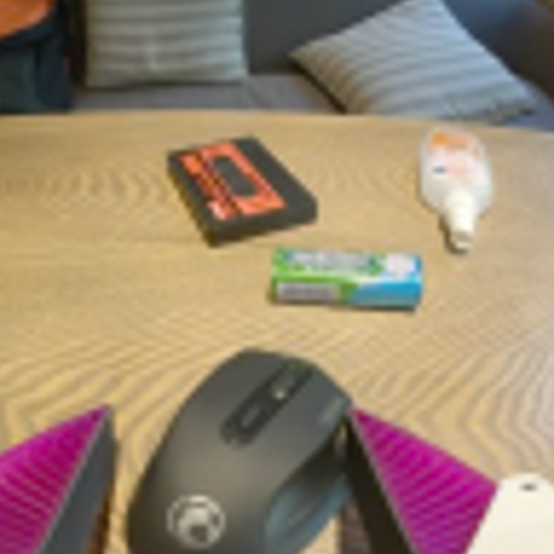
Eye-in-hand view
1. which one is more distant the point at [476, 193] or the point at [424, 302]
point at [476, 193]
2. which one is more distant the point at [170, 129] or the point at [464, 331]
point at [170, 129]
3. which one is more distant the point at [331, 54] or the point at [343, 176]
point at [331, 54]
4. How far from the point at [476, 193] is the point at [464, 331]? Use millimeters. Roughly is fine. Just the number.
129
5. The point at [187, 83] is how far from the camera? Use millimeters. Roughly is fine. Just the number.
1219
